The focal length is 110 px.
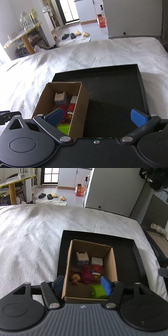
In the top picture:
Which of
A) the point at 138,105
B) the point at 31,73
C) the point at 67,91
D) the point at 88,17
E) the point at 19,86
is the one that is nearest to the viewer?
the point at 138,105

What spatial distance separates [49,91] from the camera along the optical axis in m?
0.426

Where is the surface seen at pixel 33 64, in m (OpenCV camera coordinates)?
(-0.454, -0.173, 0.841)

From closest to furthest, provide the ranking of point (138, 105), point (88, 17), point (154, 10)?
point (138, 105) < point (154, 10) < point (88, 17)

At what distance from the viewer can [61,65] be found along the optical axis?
672 millimetres

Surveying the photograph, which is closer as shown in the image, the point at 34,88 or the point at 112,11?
the point at 34,88

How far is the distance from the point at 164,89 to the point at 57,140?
17.30 inches

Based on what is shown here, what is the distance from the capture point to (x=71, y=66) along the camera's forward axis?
2.077ft

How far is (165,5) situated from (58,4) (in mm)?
3303

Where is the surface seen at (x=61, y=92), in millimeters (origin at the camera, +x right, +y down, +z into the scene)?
(-97, 33, 430)

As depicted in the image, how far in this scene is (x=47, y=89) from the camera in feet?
1.356

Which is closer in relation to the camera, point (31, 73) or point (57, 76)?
point (57, 76)

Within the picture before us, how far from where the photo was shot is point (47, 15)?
249.8 centimetres

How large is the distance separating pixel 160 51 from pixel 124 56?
234 millimetres

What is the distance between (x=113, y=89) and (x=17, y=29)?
214.2 centimetres

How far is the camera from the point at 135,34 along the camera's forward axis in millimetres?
1450

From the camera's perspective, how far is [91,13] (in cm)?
236.3

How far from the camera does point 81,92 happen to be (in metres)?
0.351

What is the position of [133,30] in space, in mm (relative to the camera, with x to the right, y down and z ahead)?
(782, -884, 1415)

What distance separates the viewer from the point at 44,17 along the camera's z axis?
1666 mm

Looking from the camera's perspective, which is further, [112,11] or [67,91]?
[112,11]

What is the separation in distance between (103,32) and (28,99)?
1.930 meters

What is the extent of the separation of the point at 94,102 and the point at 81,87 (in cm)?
9.3
